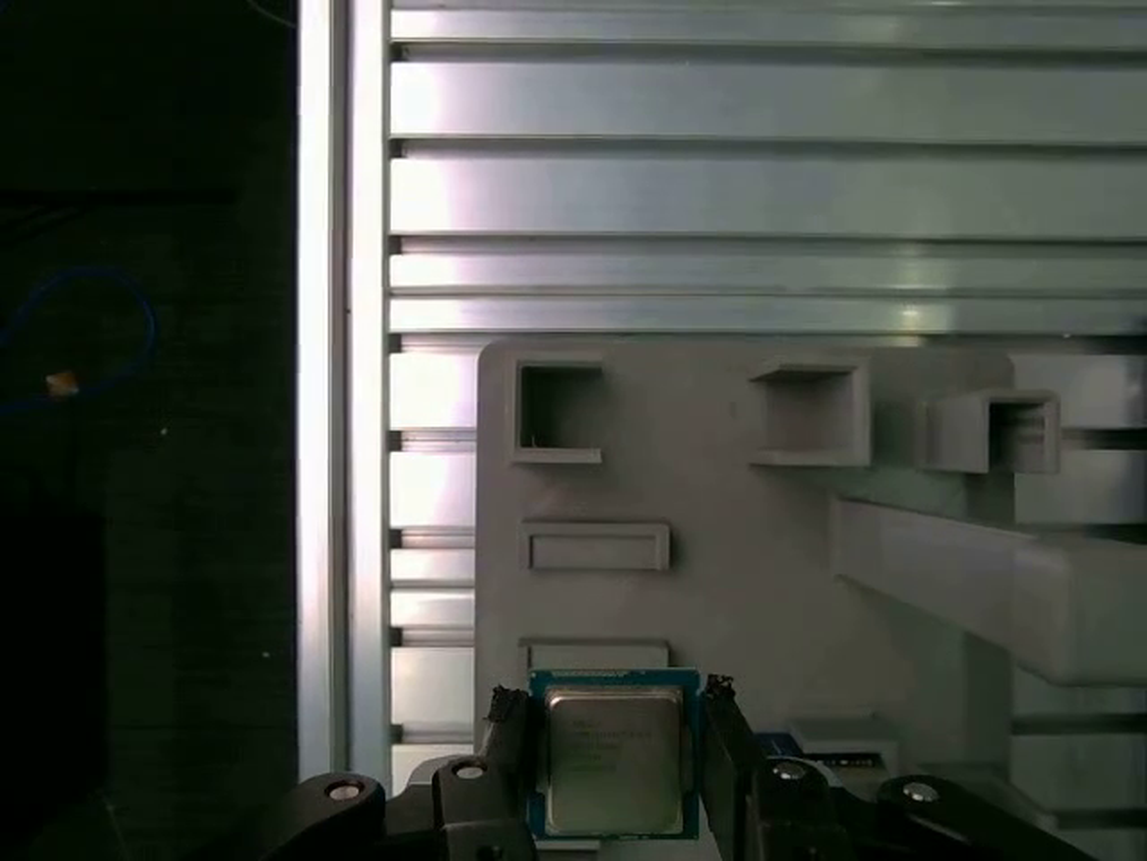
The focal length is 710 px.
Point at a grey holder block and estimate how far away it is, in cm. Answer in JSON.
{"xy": [818, 402], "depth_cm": 27.7}
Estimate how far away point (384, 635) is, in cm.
28.9
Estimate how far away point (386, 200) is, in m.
0.288
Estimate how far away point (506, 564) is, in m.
0.281
